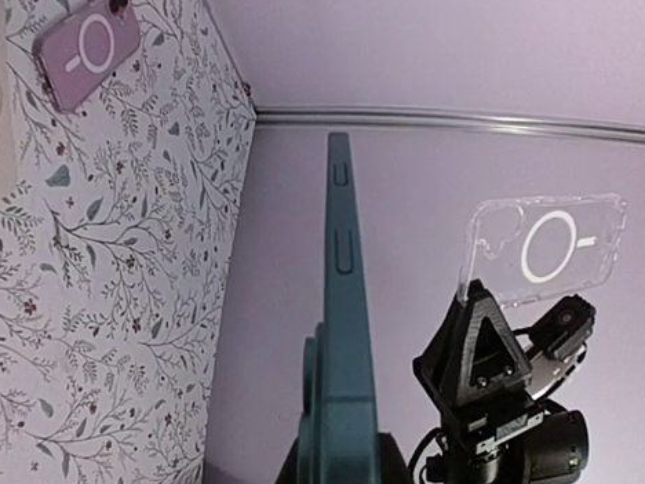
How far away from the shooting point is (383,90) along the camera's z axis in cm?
83.0

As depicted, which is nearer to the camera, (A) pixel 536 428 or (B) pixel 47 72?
(B) pixel 47 72

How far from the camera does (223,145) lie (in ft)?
2.425

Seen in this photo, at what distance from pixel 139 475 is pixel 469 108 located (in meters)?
0.825

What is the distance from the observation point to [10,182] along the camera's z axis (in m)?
0.297

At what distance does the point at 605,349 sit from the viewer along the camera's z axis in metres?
0.712

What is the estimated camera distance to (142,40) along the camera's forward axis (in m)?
0.467

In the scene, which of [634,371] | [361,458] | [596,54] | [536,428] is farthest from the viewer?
[634,371]

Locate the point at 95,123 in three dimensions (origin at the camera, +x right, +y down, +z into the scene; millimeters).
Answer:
(-220, -111, 408)

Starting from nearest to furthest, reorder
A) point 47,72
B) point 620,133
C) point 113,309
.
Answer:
1. point 47,72
2. point 113,309
3. point 620,133

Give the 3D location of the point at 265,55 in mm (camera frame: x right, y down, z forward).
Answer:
(-101, -320, 764)

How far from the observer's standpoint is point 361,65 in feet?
2.518

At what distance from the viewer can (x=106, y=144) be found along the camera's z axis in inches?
16.95

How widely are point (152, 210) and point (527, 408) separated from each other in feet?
1.473

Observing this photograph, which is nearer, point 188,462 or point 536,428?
point 536,428

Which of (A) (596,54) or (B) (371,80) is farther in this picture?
(B) (371,80)

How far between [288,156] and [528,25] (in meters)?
0.505

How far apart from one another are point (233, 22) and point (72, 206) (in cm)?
44.4

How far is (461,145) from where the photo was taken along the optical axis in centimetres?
86.9

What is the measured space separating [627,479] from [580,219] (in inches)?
25.22

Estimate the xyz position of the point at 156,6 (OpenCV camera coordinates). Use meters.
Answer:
(-0.198, -0.273, 0.480)

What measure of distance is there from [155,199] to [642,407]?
2.795 feet

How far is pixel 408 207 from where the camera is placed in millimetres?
844
